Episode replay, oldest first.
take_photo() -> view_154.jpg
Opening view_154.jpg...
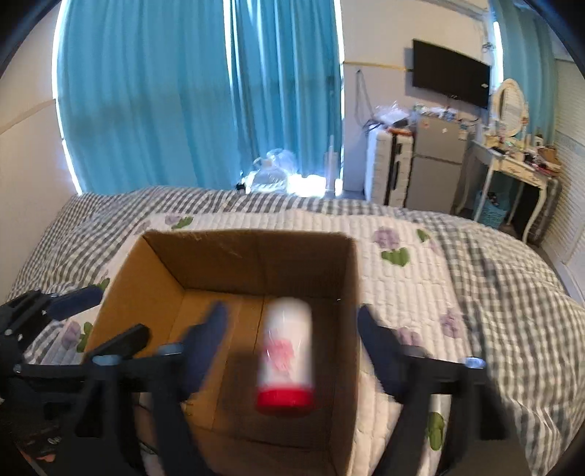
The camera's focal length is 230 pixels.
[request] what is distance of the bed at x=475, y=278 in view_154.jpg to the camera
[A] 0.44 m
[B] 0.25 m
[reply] B
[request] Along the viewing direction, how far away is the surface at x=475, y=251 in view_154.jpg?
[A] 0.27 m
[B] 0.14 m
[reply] A
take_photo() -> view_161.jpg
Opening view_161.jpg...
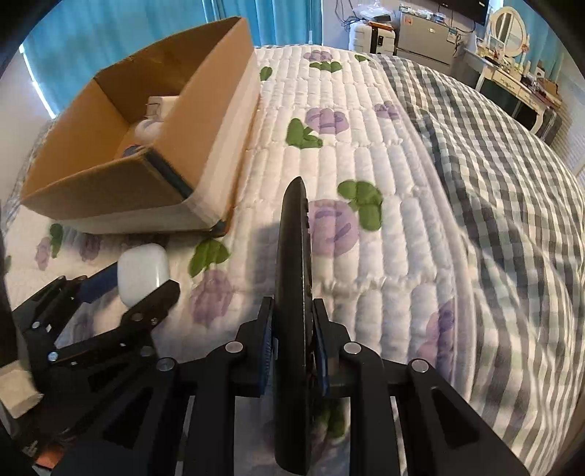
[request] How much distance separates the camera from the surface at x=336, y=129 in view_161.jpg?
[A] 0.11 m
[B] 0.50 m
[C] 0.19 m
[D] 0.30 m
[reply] C
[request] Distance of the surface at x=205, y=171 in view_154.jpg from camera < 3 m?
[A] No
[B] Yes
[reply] B
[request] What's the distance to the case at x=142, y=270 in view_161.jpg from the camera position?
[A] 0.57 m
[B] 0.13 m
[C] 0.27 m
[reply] B
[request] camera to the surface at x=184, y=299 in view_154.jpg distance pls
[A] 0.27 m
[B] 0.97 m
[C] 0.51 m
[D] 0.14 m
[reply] A
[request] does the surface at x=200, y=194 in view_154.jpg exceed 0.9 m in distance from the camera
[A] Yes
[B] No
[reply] B
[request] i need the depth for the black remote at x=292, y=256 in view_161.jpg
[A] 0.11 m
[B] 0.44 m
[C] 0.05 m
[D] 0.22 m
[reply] A
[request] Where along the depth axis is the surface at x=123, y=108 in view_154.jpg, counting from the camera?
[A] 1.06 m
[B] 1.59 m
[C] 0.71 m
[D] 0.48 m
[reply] C
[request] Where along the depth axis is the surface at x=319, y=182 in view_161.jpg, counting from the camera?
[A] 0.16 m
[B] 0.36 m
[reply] A
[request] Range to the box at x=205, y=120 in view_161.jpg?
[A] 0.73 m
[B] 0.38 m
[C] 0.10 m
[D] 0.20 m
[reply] C
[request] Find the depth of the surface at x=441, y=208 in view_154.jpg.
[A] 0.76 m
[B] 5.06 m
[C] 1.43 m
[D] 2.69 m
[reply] C
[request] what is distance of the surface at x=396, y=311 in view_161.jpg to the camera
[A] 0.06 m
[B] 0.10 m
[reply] B
